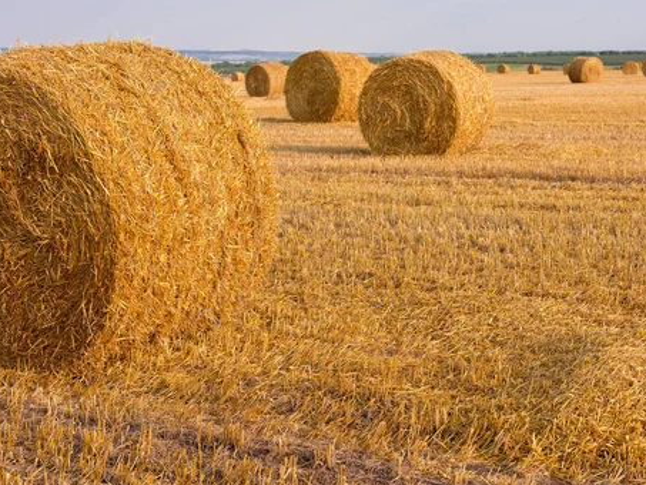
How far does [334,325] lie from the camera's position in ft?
20.2

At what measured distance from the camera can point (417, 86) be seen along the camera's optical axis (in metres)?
14.8

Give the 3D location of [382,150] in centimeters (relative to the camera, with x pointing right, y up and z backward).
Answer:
(97, 149, -1512)

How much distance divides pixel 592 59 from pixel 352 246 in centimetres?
3685

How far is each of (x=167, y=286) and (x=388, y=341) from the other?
1417mm

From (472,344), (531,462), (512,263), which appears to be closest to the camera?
(531,462)

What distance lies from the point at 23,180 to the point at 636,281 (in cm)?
456

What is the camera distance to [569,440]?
4.34 m

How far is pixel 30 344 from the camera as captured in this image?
545cm

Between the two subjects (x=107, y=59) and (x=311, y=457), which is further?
(x=107, y=59)

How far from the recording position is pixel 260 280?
6.87 metres

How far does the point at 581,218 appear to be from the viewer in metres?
9.35

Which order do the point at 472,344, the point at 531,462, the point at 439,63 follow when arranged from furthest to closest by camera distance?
the point at 439,63, the point at 472,344, the point at 531,462

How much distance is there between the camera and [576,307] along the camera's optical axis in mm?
6541

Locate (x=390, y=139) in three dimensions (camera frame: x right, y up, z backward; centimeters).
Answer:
(109, 168, -1509)

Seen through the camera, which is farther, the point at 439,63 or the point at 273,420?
the point at 439,63

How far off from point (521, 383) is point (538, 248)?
328 cm

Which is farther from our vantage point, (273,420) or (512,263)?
(512,263)

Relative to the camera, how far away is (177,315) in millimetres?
5804

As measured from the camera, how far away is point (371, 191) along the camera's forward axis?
11221mm

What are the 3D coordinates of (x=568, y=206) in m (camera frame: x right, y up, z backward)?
(2.68, 0.40, -10.13)

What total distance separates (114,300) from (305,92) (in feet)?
52.2

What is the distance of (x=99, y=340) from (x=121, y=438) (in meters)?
1.11
